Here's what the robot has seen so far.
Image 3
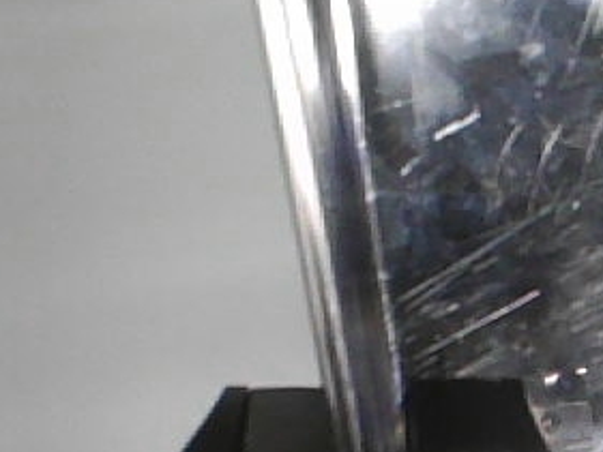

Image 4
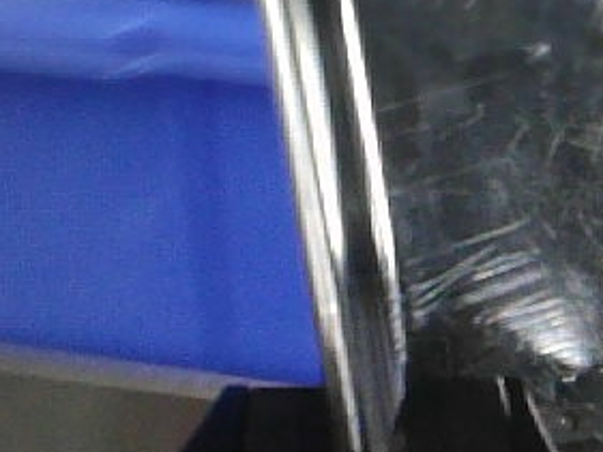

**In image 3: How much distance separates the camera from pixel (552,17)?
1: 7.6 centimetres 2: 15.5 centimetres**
2

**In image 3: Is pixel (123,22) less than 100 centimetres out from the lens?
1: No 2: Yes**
1

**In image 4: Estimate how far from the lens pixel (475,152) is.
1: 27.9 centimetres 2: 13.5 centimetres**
2

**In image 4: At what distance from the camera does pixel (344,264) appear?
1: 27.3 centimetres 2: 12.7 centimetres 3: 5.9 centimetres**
2

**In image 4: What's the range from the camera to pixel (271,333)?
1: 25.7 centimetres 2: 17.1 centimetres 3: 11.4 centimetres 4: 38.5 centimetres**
4

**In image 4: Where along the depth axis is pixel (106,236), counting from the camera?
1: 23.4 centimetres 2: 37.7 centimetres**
2

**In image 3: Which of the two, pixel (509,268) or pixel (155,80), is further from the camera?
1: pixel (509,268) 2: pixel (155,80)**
2

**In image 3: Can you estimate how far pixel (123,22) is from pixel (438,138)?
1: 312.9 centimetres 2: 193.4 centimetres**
2

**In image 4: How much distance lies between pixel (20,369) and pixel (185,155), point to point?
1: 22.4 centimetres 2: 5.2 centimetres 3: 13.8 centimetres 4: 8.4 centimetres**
3

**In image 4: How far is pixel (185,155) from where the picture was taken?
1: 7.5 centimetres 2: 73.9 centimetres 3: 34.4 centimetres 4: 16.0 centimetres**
3

